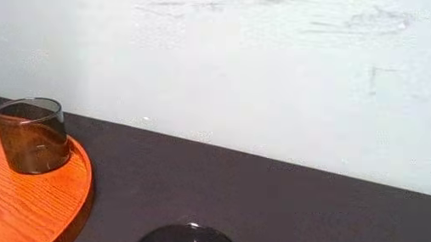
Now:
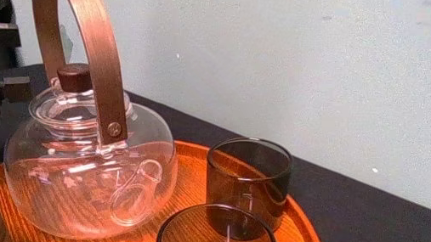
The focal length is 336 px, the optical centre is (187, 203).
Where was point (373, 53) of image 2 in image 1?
[118, 30]
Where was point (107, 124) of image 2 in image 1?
out of view
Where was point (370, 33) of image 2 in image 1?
[112, 15]
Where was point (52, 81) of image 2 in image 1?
out of view
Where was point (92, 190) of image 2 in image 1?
out of view
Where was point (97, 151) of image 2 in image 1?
out of view
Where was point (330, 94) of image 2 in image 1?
[101, 64]
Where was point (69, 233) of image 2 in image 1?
out of view
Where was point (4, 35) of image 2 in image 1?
out of view
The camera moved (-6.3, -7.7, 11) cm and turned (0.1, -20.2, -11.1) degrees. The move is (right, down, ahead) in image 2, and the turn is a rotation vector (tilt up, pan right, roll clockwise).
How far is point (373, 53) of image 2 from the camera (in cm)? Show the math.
Match in image 1: (118, 30)
Lens distortion: small
Corrected for the turn = (118, 30) rotated by (-0.1, 20.2, 11.1) degrees = (272, 31)
Shift in x = 272 − 373 = -101 px
Pixels from centre = 272 − 187 = 85 px
Depth = (focal length × move right − pixels from centre × move ahead) / shift = (336 × (-6.3) − 85 × 11) / (-101) = (-2116.8 − 935) / (-101) = -3051.8 / (-101) = 30.2 cm
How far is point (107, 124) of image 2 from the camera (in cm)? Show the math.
Match in image 1: out of view, so can't triangulate
Depth by eye ≈ 21.9 cm
